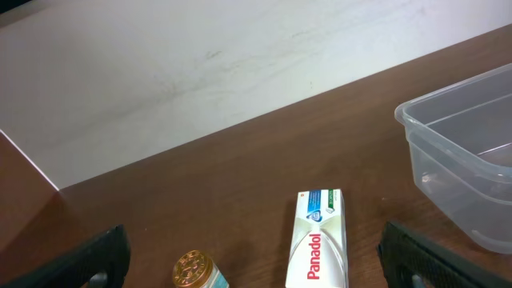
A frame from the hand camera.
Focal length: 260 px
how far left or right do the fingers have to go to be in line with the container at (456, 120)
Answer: Estimate: 219 millimeters right.
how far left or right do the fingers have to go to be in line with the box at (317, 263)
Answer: Estimate: 56 millimeters right.
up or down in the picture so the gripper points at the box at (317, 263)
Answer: Go down to aim at the box at (317, 263).
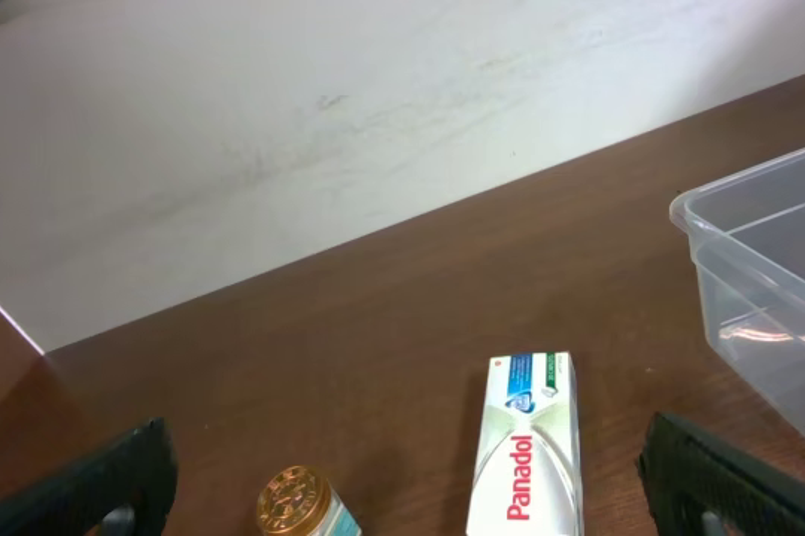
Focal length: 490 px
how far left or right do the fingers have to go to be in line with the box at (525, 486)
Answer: Estimate: 56 millimeters right.
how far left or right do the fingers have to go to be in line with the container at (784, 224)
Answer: Estimate: 218 millimeters right.
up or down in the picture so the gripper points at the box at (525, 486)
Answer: Go down to aim at the box at (525, 486).
